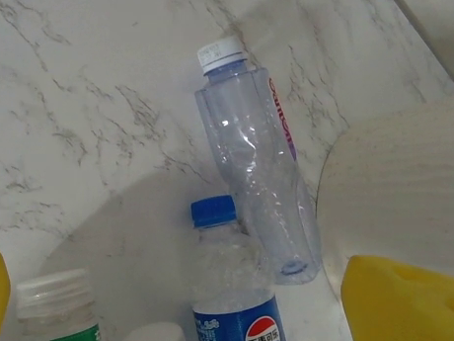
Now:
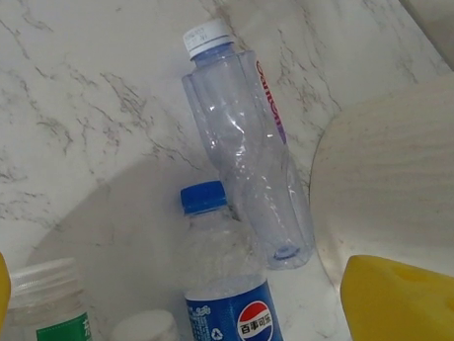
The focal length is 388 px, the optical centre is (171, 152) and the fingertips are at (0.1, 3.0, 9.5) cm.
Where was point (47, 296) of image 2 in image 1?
[60, 306]
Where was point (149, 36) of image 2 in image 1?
[164, 50]
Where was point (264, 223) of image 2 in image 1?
[272, 239]
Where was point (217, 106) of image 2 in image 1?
[230, 122]
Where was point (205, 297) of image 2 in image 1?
[214, 310]
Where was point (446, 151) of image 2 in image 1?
out of view
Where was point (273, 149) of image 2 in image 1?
[284, 166]
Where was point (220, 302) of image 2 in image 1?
[228, 317]
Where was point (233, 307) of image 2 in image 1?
[241, 322]
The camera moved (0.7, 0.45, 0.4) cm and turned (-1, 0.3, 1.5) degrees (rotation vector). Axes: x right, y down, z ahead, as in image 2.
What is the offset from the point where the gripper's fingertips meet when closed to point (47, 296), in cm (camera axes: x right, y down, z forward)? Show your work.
Same point in image 1: (60, 306)
Lens distortion: small
Without the rotation = (60, 306) rotated by (1, -0.3, -1.5) degrees = (63, 301)
Disparity in x = 63 - 47 = 16 px
Pixels from centre = 63 - 171 = -108 px
Depth = (focal length · move right - pixels from centre · move ahead) / disparity = (388 · 0.7 - (-108) · 0.4) / 16 = (271.6 - (-43.2)) / 16 = 314.8 / 16 = 19.7 cm
Right of the camera = (x - centre x) · depth / focal length = (47 - 171) · 19.7 / 388 = -6.3 cm
Down from the camera = (y - centre y) · depth / focal length = (296 - 152) · 19.7 / 388 = 7.3 cm
From the fingertips = (right, down, depth) - fingertips = (-6.3, 7.3, 19.7) - (0.1, 3.0, 9.5) = (-6.4, 4.3, 10.2) cm
Is that point where the fingertips would close? no
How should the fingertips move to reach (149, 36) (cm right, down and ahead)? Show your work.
Same point in image 1: (164, 50)
Lens distortion: small
Without the rotation = (164, 50) rotated by (1, -0.3, -1.5) degrees = (159, 43)
Disparity in x = 159 - 149 = 10 px
Pixels from centre = 159 - 171 = -12 px
Depth = (focal length · move right - pixels from centre · move ahead) / disparity = (388 · 0.7 - (-12) · 0.4) / 10 = (271.6 - (-4.8)) / 10 = 276.4 / 10 = 27.6 cm
Right of the camera = (x - centre x) · depth / focal length = (149 - 171) · 27.6 / 388 = -1.6 cm
Down from the camera = (y - centre y) · depth / focal length = (36 - 152) · 27.6 / 388 = -8.3 cm
From the fingertips = (right, down, depth) - fingertips = (-1.6, -8.3, 27.6) - (0.1, 3.0, 9.5) = (-1.7, -11.3, 18.1) cm
Is that point where the fingertips would close? no
